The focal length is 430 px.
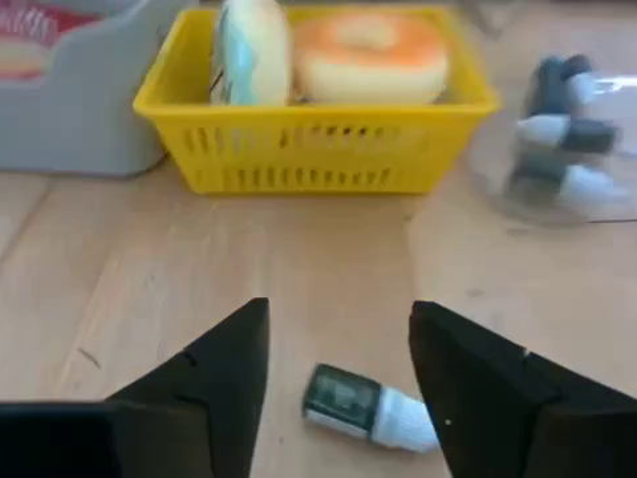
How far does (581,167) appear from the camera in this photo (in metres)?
0.232

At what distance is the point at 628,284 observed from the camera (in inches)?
7.52

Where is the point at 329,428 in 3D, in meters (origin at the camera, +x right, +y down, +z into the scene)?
(0.004, 0.065, 0.146)

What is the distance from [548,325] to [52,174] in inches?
10.19

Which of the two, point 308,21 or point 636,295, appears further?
point 308,21

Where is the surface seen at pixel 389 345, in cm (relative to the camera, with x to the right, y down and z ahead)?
(2.7, 4.2, 16.7)

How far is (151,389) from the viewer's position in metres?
0.060

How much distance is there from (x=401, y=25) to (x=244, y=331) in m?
0.191

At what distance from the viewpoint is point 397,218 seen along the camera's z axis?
0.215 metres

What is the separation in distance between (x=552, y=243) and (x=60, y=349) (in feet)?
0.721

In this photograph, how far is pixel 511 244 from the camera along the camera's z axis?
20.5cm

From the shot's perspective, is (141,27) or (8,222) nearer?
(141,27)

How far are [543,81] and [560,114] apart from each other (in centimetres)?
3.6

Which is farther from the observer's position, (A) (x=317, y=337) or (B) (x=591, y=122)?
(B) (x=591, y=122)

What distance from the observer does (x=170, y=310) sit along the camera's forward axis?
0.576 ft

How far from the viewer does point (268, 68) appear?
0.180m

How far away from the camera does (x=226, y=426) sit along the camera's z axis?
0.066m
